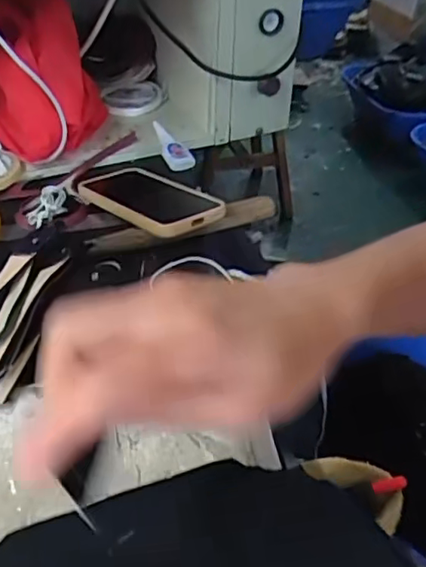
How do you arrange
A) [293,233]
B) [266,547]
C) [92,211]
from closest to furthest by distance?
[266,547] → [92,211] → [293,233]

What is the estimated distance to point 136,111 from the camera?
0.785m

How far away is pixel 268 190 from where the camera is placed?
203.0cm

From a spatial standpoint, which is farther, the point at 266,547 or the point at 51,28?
the point at 51,28

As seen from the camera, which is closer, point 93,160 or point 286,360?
point 286,360

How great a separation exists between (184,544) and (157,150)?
1.801 feet

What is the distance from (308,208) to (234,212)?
1.410 metres

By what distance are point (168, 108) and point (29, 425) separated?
1.818 feet

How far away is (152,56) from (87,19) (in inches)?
4.42

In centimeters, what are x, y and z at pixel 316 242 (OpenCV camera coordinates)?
(30.6, -12.3, 180.3)

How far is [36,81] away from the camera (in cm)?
57.9

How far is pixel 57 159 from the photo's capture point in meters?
0.658

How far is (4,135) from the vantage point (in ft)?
2.209

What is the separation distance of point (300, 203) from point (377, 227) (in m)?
0.255

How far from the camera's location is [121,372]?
0.192 m

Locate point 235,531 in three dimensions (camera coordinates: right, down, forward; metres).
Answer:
(0.009, 0.107, 0.258)

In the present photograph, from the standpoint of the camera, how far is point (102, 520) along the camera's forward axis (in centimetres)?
25.4

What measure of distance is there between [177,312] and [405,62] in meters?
2.373

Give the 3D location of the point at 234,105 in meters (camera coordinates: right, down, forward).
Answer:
(0.025, -0.209, 0.695)

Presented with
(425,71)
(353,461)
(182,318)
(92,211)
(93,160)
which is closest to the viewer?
(182,318)

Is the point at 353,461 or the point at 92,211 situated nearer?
the point at 353,461

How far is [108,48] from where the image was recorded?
2.497ft

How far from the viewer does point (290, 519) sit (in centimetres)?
26.4
